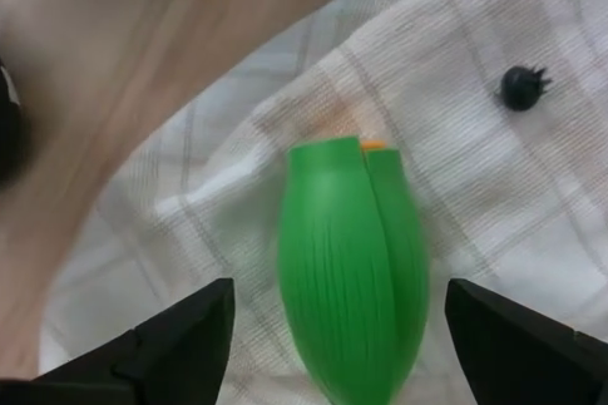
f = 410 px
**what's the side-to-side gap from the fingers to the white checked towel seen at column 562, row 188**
8 centimeters right

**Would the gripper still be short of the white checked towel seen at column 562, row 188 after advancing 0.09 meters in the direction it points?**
No

